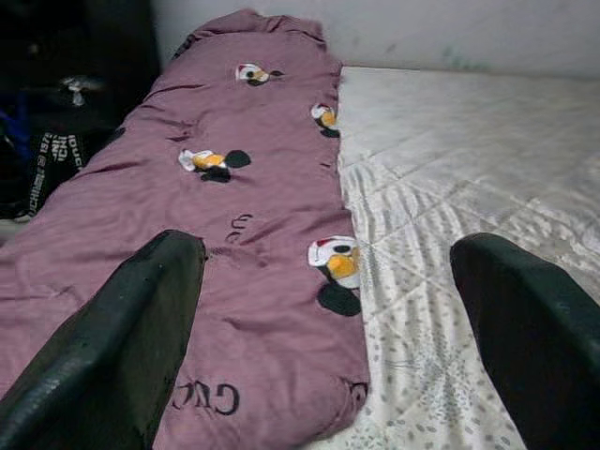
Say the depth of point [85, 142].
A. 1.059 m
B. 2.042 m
A
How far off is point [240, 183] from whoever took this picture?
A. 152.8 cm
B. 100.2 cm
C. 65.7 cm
C
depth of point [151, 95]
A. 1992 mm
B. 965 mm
B
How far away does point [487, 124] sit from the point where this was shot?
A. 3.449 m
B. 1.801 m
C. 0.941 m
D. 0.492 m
C
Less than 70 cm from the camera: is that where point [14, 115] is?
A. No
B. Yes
A
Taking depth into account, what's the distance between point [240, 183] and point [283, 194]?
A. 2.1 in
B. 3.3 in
B
